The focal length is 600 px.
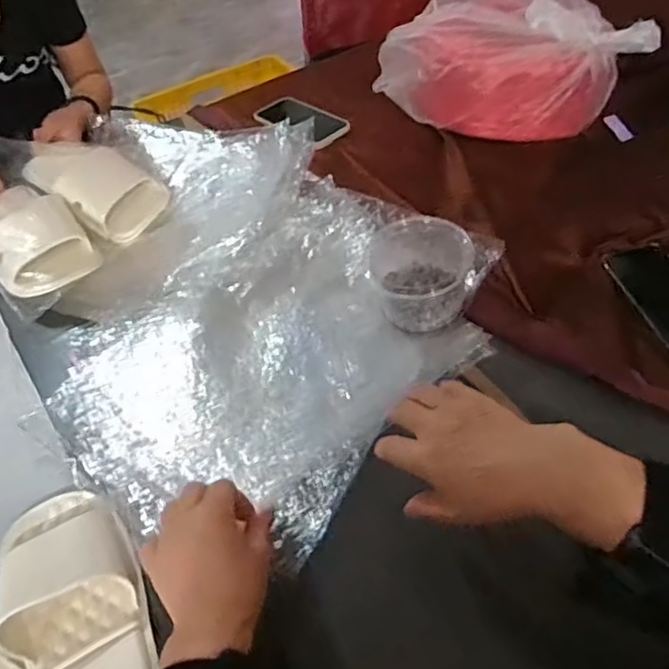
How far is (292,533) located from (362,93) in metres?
0.77

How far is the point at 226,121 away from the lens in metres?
1.02

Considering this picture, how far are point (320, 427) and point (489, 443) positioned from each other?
0.695ft

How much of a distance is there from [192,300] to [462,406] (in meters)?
0.39

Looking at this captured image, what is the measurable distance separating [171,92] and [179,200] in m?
1.38

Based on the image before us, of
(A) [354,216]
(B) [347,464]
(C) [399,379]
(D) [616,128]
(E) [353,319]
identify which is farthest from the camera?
(D) [616,128]

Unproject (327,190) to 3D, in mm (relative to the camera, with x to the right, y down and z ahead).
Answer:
(-9, -192, 789)

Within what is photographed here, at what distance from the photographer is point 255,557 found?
44.4 centimetres

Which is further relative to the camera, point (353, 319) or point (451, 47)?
point (451, 47)

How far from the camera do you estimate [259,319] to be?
688mm

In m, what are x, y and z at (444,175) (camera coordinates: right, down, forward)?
(0.159, -0.229, 0.841)

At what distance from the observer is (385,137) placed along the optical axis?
93.2 cm

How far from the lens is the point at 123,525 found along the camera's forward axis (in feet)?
1.78

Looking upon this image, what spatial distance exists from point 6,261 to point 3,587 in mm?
427

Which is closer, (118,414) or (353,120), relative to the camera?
(118,414)

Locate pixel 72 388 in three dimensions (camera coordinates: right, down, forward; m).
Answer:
(-0.277, 0.056, 0.652)

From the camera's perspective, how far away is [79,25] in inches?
43.01

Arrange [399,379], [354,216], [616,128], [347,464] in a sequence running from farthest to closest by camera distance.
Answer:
1. [616,128]
2. [354,216]
3. [399,379]
4. [347,464]

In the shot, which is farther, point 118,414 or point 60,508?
point 118,414

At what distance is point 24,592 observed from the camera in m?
0.50

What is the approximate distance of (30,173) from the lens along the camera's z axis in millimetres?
909

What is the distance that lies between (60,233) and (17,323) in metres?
0.14

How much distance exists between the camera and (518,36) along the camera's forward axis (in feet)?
2.61
